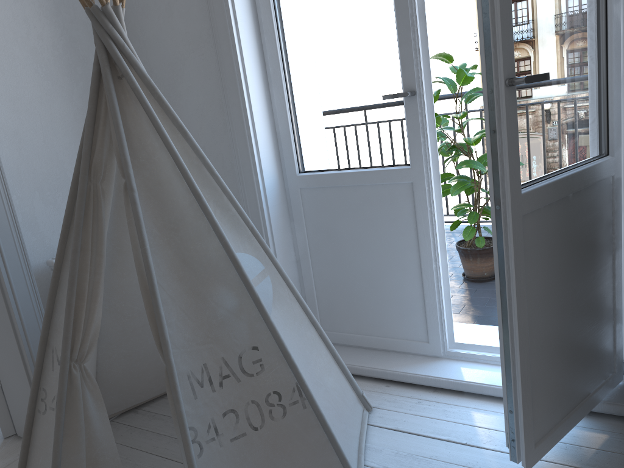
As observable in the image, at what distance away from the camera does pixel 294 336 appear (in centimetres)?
174

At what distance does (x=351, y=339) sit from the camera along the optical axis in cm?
234

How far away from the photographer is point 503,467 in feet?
5.19

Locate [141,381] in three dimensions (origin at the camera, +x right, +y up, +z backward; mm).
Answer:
(-679, -569, -2155)

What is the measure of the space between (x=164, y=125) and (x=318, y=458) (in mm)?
1042

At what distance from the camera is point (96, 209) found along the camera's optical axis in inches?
58.5

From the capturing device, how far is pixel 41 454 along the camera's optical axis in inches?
64.8

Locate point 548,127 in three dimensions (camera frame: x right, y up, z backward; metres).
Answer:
(0.60, 0.28, -1.37)

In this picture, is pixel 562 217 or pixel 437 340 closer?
pixel 562 217

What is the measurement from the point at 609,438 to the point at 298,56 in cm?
169

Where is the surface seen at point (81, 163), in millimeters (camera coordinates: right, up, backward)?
(-619, 201, -1453)

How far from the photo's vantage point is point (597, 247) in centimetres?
159

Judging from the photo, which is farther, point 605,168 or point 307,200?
point 307,200

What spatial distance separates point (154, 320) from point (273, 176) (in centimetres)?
99

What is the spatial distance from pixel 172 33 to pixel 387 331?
1512 mm

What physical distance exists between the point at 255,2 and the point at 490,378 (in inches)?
66.3

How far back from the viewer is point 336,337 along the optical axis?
2.38 m

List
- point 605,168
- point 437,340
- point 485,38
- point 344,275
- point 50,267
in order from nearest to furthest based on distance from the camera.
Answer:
point 485,38 < point 605,168 < point 50,267 < point 437,340 < point 344,275

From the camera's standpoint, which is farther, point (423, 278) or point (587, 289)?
point (423, 278)

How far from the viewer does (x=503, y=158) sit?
4.19ft

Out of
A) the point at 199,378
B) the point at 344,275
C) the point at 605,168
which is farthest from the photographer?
the point at 344,275

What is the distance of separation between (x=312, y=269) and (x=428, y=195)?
0.63m

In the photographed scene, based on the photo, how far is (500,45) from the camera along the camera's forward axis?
1.19m
